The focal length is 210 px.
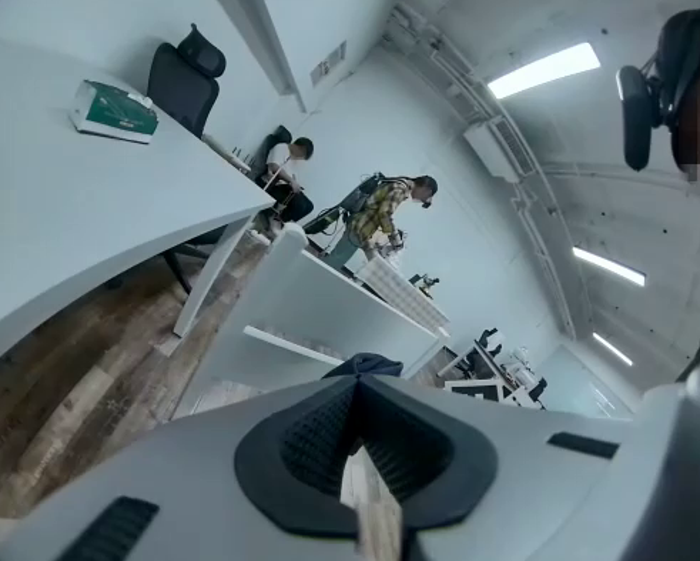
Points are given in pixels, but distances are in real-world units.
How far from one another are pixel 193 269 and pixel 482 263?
4.008 m

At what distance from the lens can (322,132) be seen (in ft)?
8.217

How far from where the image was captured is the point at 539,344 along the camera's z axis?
14.561ft

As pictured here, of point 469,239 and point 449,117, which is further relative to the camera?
point 469,239

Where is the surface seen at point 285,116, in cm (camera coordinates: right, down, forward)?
(-77.4, -194.3, 213.1)

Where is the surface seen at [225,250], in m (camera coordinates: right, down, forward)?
(-0.422, -0.100, 0.673)

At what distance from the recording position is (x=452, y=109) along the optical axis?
7.805 ft

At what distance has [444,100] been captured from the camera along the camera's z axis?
233.2 centimetres

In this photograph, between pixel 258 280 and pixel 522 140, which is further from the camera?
pixel 522 140

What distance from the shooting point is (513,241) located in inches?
130.98

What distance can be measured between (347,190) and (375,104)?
1.265 meters

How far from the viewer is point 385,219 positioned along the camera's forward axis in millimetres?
1794

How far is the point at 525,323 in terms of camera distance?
4081mm

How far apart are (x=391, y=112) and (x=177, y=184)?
3.155 meters

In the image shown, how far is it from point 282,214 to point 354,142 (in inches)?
54.88

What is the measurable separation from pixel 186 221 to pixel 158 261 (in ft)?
3.577

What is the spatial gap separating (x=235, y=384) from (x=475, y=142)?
3.604 meters

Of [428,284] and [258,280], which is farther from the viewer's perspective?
[428,284]

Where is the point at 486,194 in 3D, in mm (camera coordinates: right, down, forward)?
(2212, -1385, 2979)

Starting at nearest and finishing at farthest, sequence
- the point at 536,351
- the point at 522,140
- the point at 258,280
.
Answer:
the point at 258,280 < the point at 522,140 < the point at 536,351

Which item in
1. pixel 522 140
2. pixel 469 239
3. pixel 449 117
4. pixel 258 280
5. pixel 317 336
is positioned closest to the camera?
pixel 258 280

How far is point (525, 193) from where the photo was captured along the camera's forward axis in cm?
246.9

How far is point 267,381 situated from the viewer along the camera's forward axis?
29.1cm
